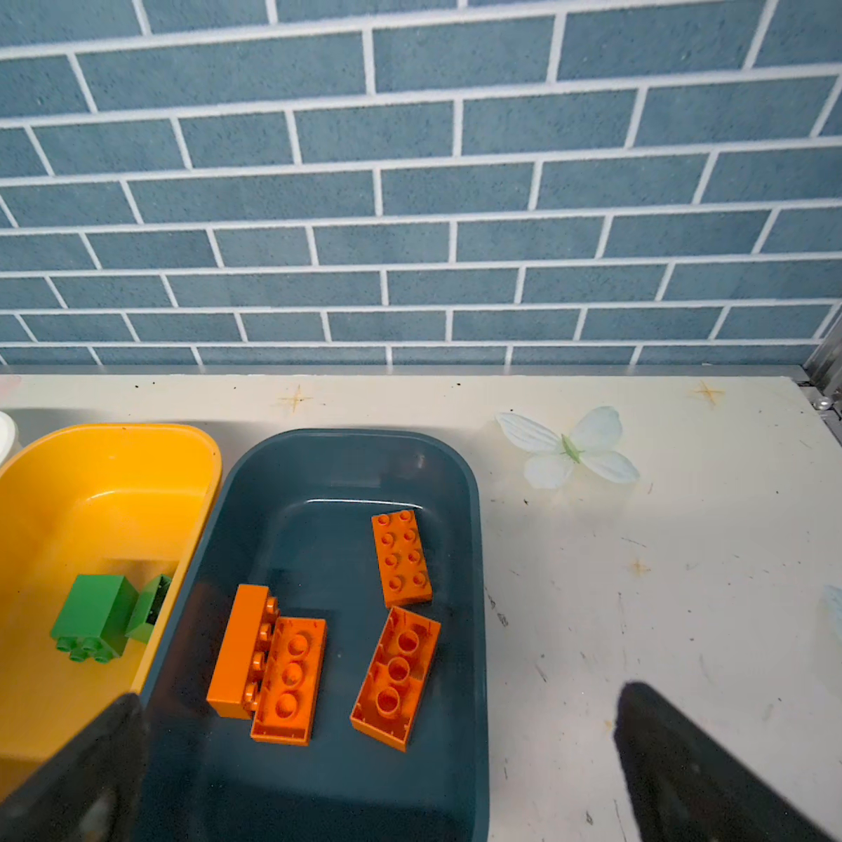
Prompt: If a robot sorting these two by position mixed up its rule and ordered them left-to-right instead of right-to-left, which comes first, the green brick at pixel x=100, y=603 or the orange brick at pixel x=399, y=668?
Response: the green brick

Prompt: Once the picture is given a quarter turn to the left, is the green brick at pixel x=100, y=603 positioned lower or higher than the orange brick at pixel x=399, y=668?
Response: lower

